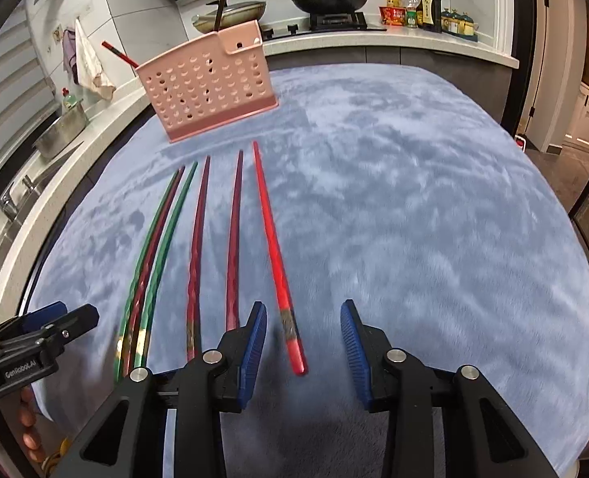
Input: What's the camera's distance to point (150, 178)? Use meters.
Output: 0.290 meters.
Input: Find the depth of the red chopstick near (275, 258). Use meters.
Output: 0.171 meters.
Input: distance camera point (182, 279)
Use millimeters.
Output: 181 millimeters.
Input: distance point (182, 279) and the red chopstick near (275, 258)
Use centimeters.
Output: 7.7 centimeters.
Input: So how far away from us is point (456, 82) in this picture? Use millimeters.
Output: 657 millimeters.
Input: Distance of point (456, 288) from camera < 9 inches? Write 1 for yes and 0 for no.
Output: 1
